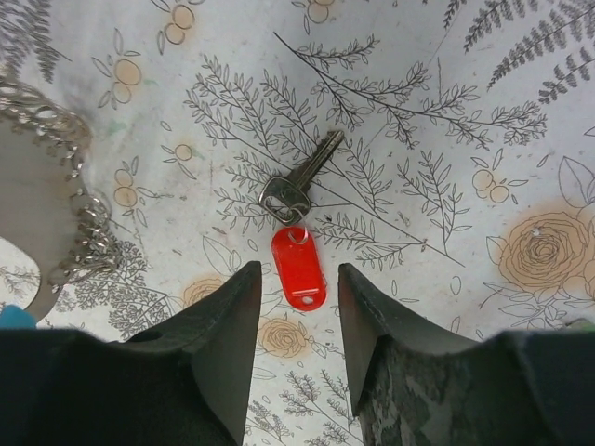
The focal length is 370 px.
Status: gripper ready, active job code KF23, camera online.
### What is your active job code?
The active job code is KF23.

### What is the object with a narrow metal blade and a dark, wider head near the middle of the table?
It is a key.

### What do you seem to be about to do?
You seem to be reaching to pick up the small red item between your fingers.

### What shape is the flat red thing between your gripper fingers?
It is a long rectangle with rounded or cut-off corners.

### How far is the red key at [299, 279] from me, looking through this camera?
The red key at [299, 279] sits 187 mm from the camera.

